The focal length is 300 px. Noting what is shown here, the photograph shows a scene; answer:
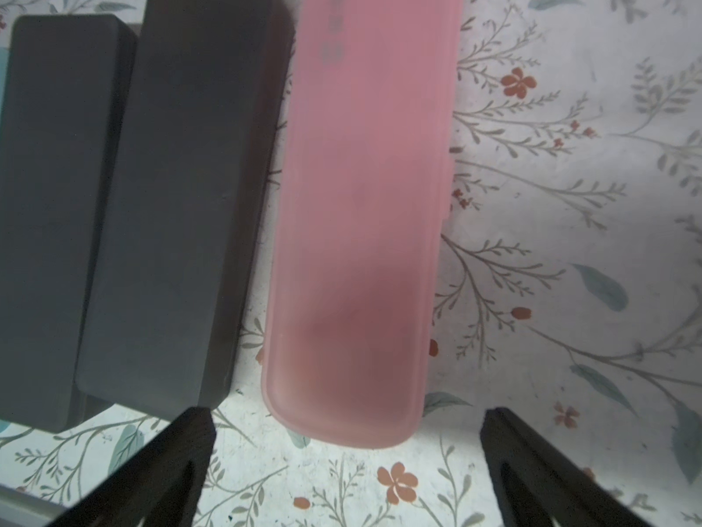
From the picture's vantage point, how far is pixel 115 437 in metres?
0.167

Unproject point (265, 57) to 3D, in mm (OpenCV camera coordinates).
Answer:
(-41, -91, 138)

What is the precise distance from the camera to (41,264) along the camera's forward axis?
14.8 cm

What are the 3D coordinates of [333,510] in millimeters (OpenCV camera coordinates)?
(-9, 113, 147)

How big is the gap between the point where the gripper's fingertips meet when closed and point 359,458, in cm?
6.5

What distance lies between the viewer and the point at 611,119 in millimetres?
135

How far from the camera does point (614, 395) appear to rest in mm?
131

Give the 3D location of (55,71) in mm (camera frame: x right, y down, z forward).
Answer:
(-155, -94, 151)

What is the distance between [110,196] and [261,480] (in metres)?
0.154

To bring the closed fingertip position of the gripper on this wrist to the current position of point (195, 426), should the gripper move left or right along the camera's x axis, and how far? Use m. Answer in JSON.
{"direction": "left", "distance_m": 0.047}

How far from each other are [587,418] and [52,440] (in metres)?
0.286

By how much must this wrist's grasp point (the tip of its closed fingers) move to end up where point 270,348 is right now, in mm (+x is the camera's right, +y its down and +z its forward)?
(-38, -11, 47)

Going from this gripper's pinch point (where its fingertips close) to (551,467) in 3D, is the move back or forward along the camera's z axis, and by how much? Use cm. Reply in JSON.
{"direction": "back", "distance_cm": 2.4}

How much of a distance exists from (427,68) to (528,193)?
0.074 metres

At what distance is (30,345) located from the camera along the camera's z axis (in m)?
0.146

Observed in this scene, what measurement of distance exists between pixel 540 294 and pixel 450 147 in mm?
77

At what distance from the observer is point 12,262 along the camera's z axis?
0.150m

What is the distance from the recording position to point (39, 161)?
0.492ft

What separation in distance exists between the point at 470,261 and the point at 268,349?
10.5 centimetres

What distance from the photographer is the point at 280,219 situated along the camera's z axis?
149mm

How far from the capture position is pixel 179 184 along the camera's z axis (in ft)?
0.455

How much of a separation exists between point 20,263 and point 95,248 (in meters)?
0.043
